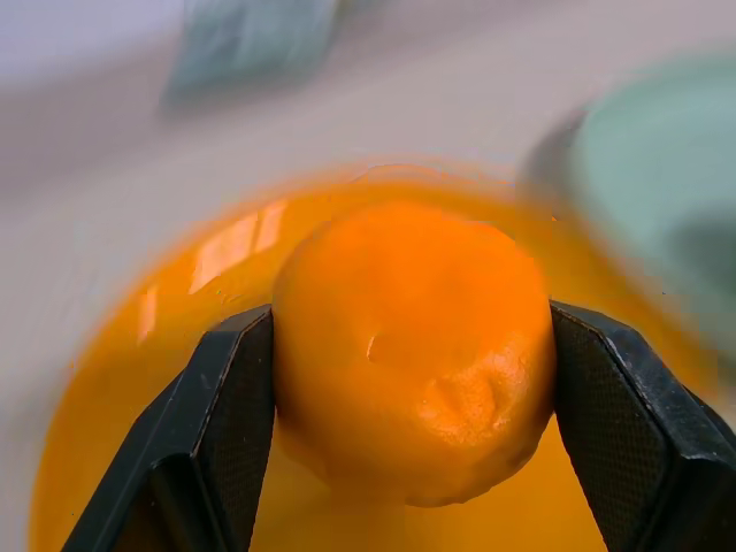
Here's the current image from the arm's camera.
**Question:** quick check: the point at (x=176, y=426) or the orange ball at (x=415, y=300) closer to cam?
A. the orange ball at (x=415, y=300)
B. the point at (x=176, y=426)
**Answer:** B

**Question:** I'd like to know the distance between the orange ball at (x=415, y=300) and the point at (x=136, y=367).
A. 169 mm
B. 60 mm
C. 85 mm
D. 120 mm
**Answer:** D

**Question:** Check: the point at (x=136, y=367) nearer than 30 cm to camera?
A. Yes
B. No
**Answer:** A

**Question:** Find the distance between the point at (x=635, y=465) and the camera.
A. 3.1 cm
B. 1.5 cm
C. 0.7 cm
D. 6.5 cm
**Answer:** D

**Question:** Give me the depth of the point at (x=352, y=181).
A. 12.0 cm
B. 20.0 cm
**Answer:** B

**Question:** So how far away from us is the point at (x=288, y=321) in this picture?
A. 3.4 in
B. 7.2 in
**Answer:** A

